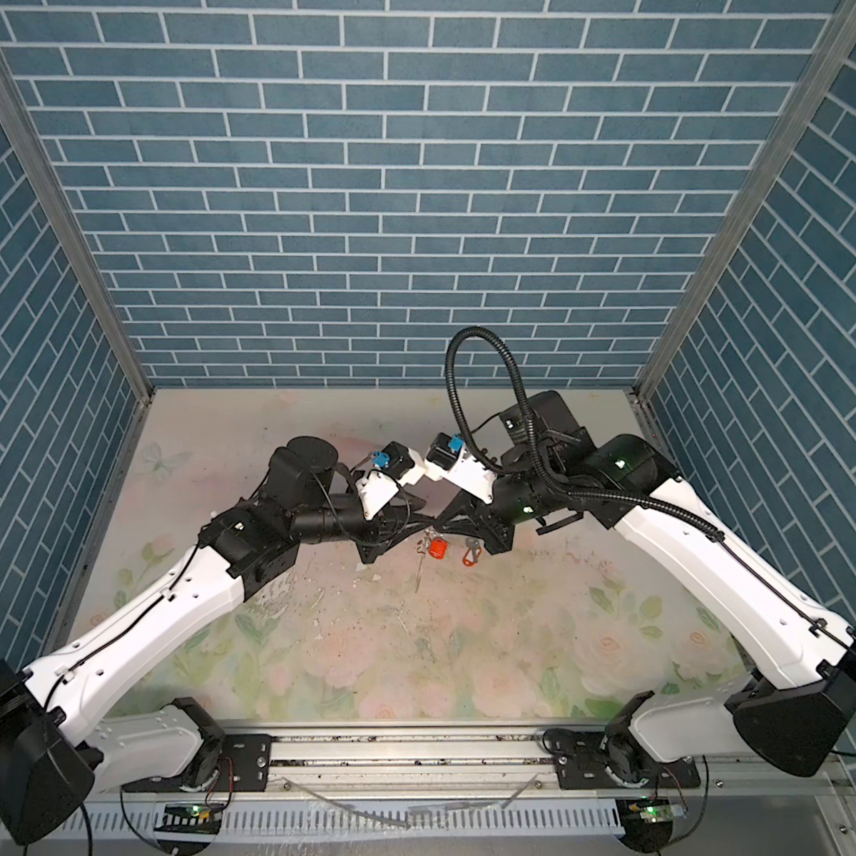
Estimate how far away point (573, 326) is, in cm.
113.5
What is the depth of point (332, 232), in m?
0.970
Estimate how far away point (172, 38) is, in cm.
74.4
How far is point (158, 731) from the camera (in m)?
0.581
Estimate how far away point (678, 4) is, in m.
0.717
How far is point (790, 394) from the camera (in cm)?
83.6
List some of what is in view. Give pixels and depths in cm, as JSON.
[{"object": "white slotted cable duct", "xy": [239, 822], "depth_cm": 71.3}, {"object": "black corrugated cable hose", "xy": [575, 493], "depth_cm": 50.3}, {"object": "key with red tag", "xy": [471, 558], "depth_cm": 95.7}, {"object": "aluminium base rail", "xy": [302, 762], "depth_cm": 76.6}]
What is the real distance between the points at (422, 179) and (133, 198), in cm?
50.5
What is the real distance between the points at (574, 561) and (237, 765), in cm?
64.3
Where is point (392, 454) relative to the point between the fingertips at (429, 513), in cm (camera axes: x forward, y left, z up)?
-10.3, 5.1, 8.1
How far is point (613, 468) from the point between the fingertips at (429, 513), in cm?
25.9
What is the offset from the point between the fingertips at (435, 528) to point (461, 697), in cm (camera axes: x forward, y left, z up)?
12.4, -5.5, -28.5
